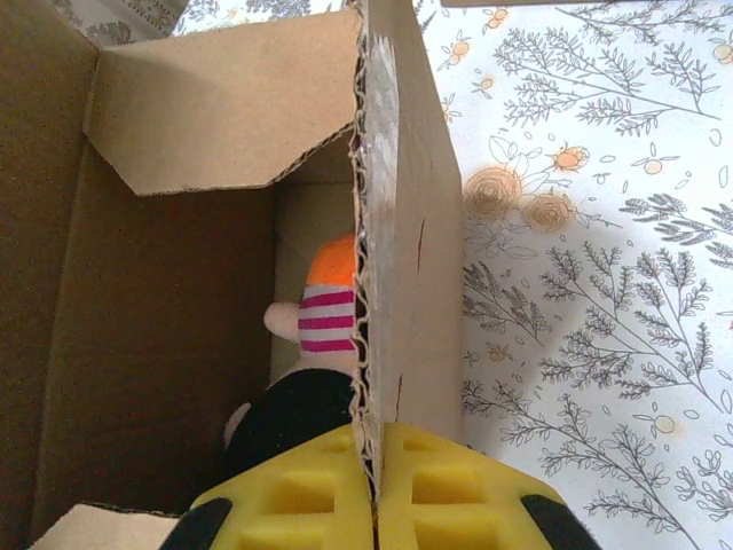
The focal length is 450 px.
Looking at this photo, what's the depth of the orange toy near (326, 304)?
8.4 inches
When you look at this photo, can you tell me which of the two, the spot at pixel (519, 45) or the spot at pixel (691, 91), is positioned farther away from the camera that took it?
the spot at pixel (519, 45)
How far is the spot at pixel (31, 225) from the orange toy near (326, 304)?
4.7 inches
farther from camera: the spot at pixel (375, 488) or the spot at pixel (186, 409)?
the spot at pixel (186, 409)
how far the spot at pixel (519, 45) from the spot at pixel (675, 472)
11.6 inches
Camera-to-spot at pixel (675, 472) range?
9.1 inches
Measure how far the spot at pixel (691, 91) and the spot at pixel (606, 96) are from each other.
1.8 inches
